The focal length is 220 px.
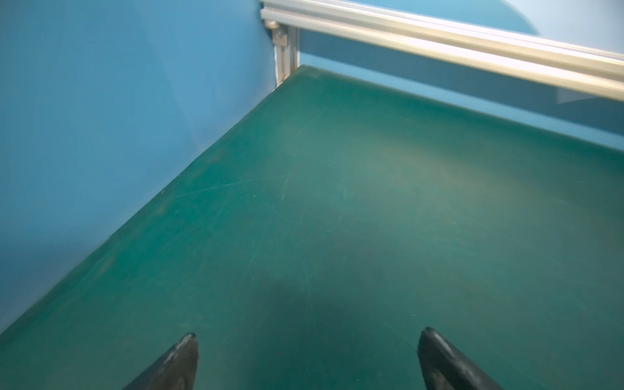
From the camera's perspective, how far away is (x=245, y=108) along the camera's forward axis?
0.334 meters

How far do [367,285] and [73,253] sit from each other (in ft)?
0.840

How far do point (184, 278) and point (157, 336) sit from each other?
1.56 inches

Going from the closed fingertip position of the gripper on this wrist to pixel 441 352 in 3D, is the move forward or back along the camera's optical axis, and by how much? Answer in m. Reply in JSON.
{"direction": "back", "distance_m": 0.017}

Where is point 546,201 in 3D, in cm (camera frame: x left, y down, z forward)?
(-25.9, -0.8, 23.6)

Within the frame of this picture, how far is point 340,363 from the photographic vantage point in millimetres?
149

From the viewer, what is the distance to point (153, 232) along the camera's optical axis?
0.199 metres

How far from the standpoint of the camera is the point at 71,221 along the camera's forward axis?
0.186m

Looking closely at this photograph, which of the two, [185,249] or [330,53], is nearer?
[185,249]

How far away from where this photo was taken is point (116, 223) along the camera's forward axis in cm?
21.5

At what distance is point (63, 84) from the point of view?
157mm

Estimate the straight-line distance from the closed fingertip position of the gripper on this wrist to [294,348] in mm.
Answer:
71

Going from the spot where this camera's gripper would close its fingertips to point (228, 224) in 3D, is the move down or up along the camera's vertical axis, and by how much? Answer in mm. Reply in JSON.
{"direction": "up", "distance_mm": 36}

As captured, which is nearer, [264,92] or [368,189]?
[368,189]

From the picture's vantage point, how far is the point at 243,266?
0.183 meters

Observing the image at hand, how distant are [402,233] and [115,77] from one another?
0.282m

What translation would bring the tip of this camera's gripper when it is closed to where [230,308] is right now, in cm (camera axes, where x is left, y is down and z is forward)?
(5.9, 2.0, 7.0)

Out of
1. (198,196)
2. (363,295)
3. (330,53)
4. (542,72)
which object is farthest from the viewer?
(330,53)

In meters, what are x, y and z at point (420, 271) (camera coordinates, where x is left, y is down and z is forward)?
(-0.096, 0.051, 0.187)

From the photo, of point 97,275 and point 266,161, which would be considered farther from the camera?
point 266,161

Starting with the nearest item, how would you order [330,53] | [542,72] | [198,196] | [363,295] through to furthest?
[363,295], [198,196], [542,72], [330,53]

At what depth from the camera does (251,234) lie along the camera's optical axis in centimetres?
20.1

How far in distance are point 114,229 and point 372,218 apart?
0.254 metres

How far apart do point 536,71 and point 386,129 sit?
16.7 cm

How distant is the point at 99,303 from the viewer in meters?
0.164

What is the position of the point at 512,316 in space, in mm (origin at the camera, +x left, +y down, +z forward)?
(-159, 78, 169)

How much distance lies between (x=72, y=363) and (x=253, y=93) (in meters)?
0.335
